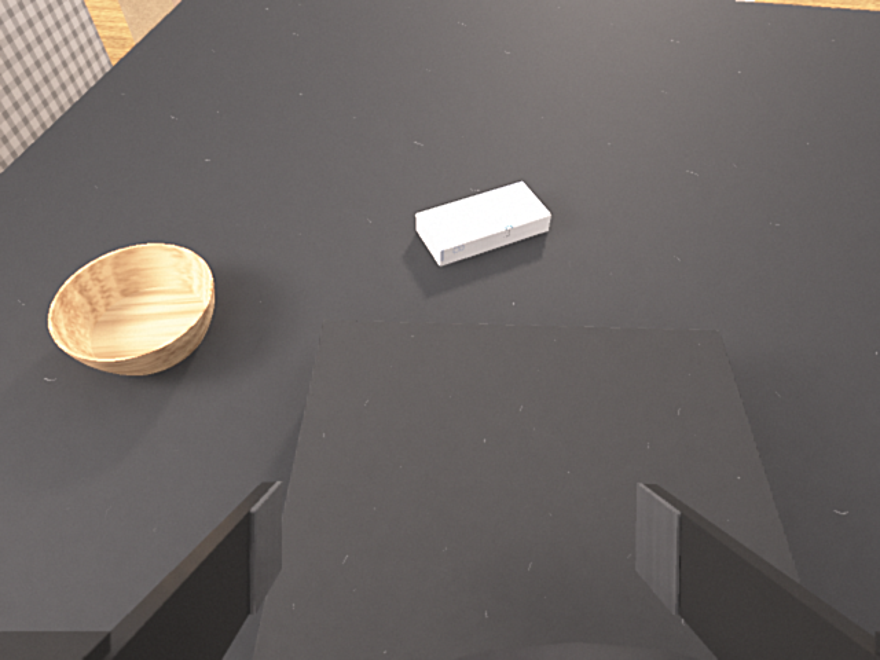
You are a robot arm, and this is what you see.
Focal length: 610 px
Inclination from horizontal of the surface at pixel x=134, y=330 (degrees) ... 0
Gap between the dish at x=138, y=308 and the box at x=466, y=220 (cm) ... 10.8
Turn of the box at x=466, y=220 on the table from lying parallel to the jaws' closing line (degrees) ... 24
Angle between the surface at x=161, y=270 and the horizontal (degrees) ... 66
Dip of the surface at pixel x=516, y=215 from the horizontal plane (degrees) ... 1
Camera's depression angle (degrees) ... 51
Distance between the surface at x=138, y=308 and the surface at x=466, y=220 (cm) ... 17.0
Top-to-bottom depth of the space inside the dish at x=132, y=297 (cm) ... 2.1
